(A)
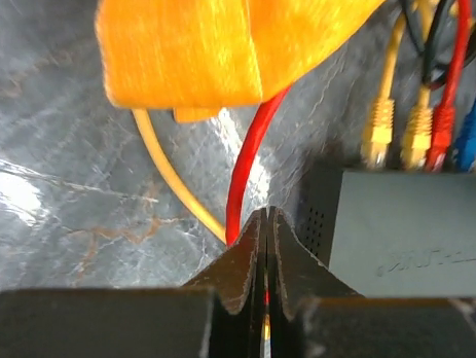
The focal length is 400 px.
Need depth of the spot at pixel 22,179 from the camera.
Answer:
17.5 cm
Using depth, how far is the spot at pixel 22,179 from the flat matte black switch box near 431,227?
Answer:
20.4 cm
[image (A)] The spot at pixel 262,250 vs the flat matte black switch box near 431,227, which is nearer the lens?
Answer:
the spot at pixel 262,250
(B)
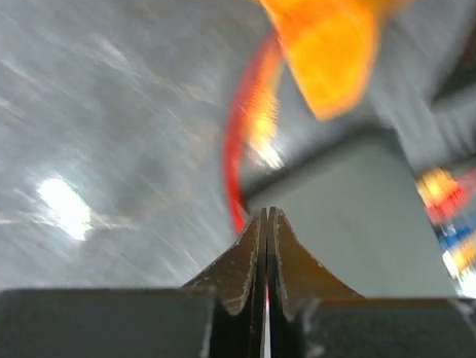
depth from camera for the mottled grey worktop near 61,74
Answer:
20.2 cm
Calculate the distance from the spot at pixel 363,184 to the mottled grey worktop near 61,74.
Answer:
17.0 cm
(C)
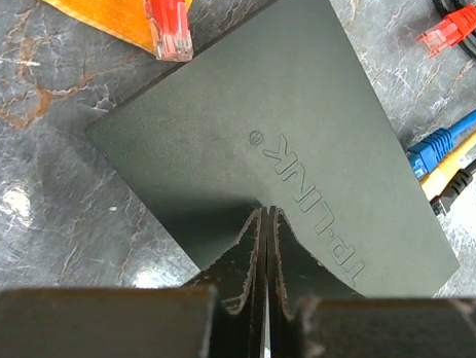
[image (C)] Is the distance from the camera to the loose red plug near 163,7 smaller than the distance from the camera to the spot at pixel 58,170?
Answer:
yes
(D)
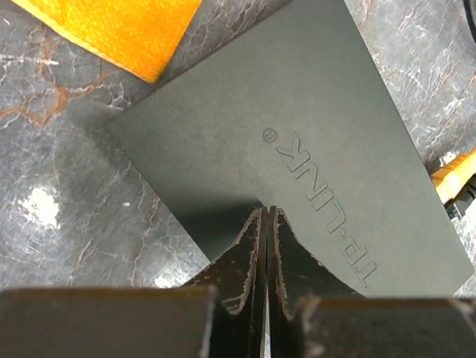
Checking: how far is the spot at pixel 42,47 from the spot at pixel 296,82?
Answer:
9.1 cm
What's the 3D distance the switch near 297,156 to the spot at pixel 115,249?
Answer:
8.1 cm
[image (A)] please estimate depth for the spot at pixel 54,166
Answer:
17.8 cm
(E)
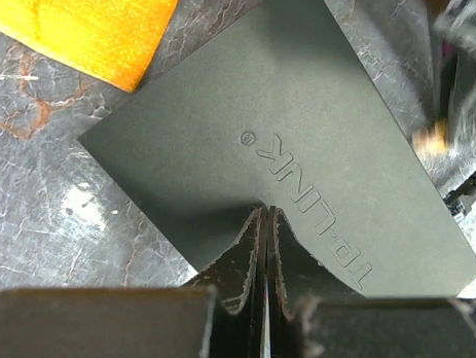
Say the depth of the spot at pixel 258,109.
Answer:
14.6 cm
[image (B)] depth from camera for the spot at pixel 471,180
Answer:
28.3 cm
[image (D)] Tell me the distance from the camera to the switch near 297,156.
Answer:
15.5 cm
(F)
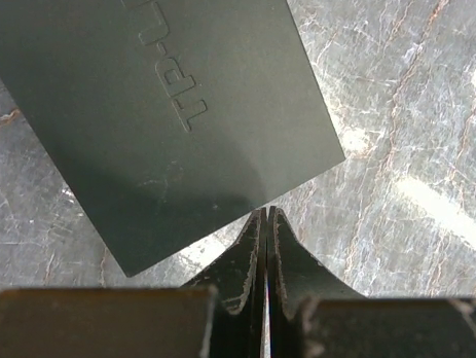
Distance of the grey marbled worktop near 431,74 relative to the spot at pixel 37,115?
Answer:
17.8 cm
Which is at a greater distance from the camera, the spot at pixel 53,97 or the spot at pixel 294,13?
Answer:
the spot at pixel 294,13
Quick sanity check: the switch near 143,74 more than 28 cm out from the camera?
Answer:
no
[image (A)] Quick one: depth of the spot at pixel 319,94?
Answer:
21.4 cm
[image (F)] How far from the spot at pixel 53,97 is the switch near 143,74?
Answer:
3.0 cm
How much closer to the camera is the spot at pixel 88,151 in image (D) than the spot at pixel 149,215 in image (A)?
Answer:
4.2 cm
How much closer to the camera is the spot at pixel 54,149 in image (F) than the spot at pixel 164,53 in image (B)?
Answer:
7.2 cm
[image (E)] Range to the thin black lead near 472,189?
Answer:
18.6 cm
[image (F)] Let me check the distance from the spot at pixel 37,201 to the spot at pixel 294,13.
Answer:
13.2 cm
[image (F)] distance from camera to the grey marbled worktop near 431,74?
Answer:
19.7 cm
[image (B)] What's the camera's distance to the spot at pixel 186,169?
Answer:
22.6 cm
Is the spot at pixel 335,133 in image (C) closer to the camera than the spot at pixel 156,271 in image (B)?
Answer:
yes
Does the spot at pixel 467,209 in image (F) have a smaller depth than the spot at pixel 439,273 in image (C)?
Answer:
no
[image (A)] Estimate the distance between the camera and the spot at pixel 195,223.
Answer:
20.6 cm
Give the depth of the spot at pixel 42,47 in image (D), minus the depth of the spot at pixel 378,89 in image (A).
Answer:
-8.1 cm
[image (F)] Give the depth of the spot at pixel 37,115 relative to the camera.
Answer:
13.7 cm
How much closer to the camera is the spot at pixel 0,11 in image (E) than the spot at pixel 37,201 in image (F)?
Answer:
3.2 cm
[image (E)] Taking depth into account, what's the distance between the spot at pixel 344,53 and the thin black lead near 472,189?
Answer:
9.7 cm
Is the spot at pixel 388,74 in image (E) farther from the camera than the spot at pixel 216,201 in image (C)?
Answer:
yes
